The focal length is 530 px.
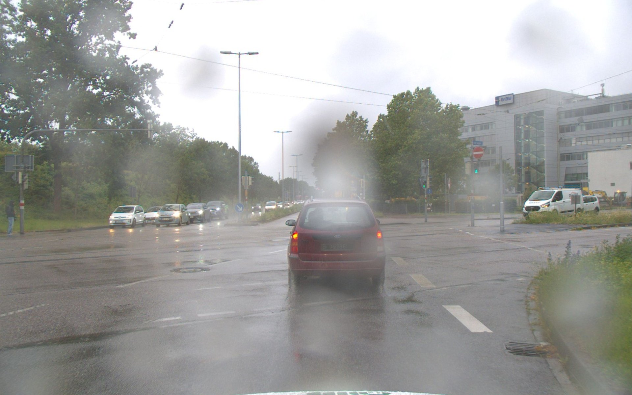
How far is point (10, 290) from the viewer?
367 inches

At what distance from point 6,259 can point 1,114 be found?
39447 millimetres

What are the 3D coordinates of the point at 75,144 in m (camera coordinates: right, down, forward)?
(-18.61, -3.65, 40.33)

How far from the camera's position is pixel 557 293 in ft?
21.9

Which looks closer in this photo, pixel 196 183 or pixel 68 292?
pixel 68 292

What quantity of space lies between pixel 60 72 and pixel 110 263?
3700 centimetres

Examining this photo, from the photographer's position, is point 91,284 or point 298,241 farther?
point 91,284

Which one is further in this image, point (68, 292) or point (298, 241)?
point (68, 292)

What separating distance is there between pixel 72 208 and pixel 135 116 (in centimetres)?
1159

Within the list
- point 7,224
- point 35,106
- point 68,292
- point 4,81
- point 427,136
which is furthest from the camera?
point 427,136

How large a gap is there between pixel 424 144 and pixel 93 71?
40.4m

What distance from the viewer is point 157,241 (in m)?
20.5

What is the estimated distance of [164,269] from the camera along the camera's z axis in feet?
38.5

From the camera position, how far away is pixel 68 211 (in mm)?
48569

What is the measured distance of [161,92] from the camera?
48426 millimetres

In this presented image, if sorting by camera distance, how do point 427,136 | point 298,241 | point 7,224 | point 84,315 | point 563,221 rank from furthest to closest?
1. point 427,136
2. point 7,224
3. point 563,221
4. point 298,241
5. point 84,315

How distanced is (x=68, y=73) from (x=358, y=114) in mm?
40159

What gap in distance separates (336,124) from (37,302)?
68.3 m

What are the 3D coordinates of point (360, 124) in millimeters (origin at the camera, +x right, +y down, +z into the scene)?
(5310, -9068, 72380)

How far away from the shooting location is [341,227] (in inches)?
323

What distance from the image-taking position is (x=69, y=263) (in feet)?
43.6

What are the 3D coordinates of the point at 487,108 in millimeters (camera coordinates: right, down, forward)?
(8388, -4128, 26740)

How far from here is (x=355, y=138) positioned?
71.1 metres
